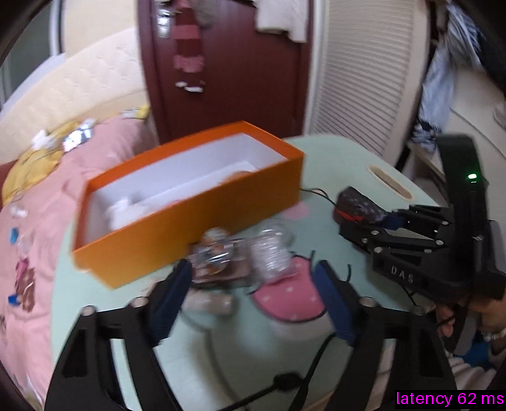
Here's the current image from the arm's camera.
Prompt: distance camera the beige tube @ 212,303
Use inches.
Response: 5.3 in

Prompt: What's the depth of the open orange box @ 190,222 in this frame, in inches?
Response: 6.2 in

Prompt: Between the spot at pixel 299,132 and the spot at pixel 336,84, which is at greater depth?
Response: the spot at pixel 299,132

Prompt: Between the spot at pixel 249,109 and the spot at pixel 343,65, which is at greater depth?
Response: the spot at pixel 249,109

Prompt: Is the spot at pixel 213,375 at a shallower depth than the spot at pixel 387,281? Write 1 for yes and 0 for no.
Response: 1

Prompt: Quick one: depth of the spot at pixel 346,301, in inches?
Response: 2.7 in

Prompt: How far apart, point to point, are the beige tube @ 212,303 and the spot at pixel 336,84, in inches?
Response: 37.3 in

